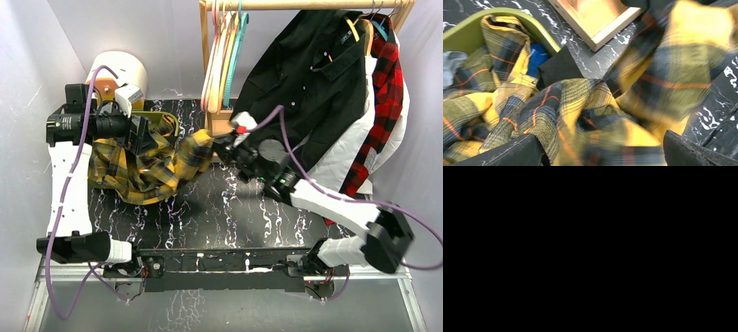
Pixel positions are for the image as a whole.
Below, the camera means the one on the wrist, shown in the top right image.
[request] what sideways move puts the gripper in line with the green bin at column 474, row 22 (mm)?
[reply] left 193 mm
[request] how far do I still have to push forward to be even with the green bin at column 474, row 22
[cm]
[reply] 20.6 cm
